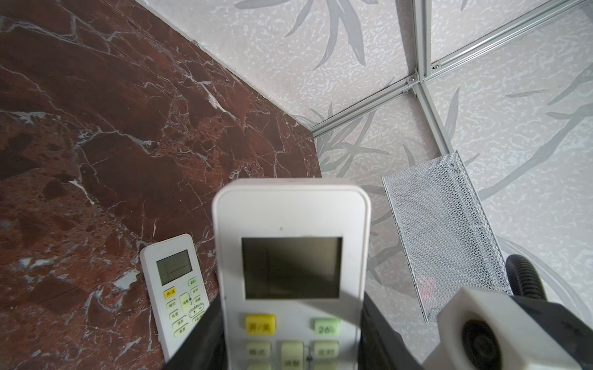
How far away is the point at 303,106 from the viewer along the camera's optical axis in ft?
2.259

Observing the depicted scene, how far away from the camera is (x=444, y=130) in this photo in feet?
1.873

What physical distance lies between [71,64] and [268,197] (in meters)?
0.304

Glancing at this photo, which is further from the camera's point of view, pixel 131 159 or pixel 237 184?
pixel 131 159

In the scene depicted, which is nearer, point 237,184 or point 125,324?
point 237,184

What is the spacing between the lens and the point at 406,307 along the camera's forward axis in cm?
60.0

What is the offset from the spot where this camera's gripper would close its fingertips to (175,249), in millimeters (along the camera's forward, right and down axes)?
(147, -138, 19)

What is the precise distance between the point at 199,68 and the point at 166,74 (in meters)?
0.079

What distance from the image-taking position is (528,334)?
2.88 inches

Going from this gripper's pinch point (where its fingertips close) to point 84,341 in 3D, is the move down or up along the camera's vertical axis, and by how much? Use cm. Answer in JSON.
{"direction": "down", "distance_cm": 7.3}

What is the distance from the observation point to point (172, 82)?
323 mm

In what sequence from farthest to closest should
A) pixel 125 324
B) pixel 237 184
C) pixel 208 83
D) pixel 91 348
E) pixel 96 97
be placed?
1. pixel 208 83
2. pixel 96 97
3. pixel 125 324
4. pixel 91 348
5. pixel 237 184

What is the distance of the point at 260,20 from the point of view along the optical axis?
41.5 centimetres

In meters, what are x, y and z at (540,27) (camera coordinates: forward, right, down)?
(0.519, 0.615, -0.368)

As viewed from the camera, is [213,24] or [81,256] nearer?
[81,256]

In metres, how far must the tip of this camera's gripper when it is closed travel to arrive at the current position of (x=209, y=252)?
0.236

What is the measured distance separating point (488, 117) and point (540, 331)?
0.679m

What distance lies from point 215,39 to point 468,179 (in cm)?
60.9

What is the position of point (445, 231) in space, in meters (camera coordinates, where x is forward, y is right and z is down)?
(0.551, 0.400, 0.117)

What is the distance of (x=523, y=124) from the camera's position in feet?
1.693

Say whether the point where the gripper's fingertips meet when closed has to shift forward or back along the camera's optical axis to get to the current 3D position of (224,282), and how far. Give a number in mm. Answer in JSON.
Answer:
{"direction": "back", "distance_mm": 21}

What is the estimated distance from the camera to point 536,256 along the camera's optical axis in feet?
1.565

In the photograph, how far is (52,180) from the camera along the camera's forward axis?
18.6 cm

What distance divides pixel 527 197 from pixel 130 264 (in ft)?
2.565

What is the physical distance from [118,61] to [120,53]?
0.044 ft

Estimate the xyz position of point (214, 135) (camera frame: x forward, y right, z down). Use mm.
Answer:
(364, -142, -81)

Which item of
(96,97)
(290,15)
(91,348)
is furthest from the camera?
(290,15)
